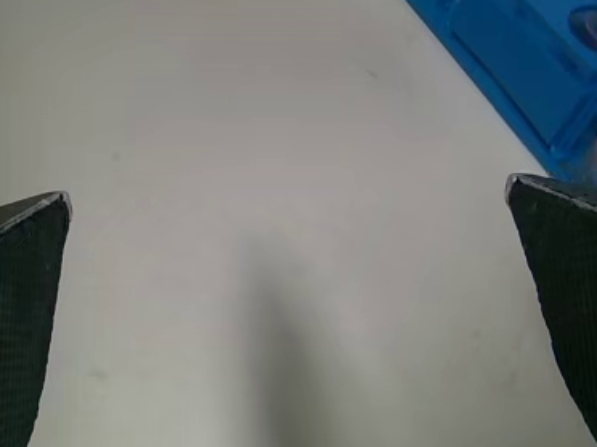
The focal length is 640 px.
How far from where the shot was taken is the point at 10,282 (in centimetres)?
7.3

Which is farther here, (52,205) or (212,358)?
(212,358)

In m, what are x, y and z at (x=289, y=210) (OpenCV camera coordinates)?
(-0.003, -0.005, 0.216)

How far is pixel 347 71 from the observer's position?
26.3 cm

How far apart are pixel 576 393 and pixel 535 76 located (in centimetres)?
18.4

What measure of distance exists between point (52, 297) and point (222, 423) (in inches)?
3.78

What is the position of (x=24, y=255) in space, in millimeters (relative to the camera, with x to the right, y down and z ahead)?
(-35, 4, 78)

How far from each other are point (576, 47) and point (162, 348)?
16.8cm

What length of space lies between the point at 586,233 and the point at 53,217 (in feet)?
0.238

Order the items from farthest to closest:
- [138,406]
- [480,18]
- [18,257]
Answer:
[480,18] → [138,406] → [18,257]

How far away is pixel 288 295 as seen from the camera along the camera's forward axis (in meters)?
0.199

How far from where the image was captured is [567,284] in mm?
88

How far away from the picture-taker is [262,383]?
18.2 cm

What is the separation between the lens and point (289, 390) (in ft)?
0.598

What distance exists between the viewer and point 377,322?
198 mm

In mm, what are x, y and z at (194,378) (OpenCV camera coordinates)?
(-29, 43, 179)

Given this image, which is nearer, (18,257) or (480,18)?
(18,257)

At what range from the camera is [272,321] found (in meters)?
0.193

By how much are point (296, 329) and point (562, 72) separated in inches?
5.28

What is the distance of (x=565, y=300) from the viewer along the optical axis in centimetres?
8.8

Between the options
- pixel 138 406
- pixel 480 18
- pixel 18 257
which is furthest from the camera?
pixel 480 18
